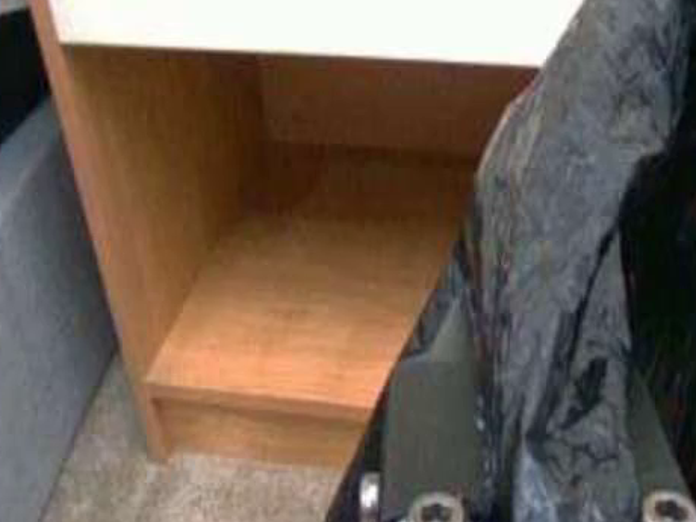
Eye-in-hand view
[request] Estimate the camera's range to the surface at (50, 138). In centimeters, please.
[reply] Depth: 63.2 cm.
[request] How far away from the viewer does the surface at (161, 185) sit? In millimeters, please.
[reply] I'd say 622 mm.
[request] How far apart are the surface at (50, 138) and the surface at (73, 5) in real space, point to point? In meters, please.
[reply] 0.181 m
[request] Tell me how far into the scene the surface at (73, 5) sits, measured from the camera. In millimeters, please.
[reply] Depth: 472 mm.
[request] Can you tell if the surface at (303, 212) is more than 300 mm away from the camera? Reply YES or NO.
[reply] YES
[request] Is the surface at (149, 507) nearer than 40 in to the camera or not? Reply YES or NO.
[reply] YES
